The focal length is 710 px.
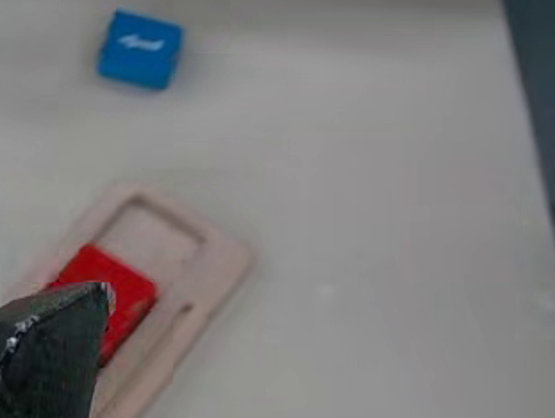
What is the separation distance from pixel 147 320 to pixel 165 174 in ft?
0.199

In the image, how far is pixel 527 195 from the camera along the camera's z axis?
0.286 metres

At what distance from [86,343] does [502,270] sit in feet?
0.669

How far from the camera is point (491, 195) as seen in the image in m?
0.283

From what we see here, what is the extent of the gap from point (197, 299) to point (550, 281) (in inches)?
5.25

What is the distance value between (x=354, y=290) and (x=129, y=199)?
8.7 cm

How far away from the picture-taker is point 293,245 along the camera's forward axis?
0.256 meters

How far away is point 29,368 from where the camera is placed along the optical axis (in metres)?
0.074

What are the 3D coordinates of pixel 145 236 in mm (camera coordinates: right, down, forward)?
(-46, 10, 249)

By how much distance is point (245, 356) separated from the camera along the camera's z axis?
23.0 centimetres

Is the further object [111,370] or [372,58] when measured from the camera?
[372,58]

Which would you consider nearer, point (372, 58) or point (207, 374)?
point (207, 374)

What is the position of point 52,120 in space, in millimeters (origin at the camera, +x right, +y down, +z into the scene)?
(-85, -33, 271)

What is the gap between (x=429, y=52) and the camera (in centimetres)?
32.5

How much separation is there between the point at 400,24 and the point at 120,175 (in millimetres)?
154

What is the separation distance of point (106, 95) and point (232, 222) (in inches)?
2.97

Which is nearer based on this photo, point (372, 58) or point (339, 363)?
point (339, 363)

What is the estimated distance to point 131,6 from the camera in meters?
0.311

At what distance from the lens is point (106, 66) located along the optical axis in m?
0.284

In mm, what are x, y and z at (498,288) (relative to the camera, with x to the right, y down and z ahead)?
(82, 30, 259)

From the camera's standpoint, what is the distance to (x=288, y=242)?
0.842ft
